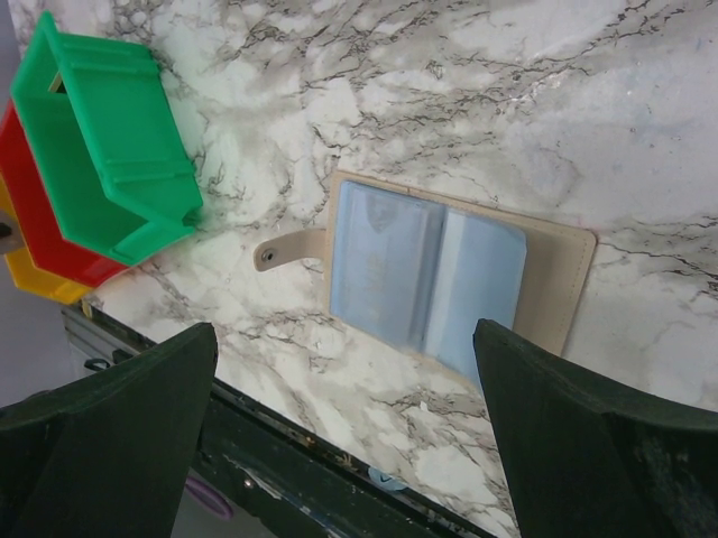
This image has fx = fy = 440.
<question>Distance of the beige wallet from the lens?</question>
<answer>It's about 21 cm away.</answer>
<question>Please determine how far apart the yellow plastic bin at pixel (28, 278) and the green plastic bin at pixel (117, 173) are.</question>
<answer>Roughly 33 cm in a straight line.</answer>
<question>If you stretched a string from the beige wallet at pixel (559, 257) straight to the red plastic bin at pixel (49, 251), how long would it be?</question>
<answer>Somewhere around 51 cm.</answer>
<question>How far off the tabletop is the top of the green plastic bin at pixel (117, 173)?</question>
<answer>Its top is 8 cm up.</answer>
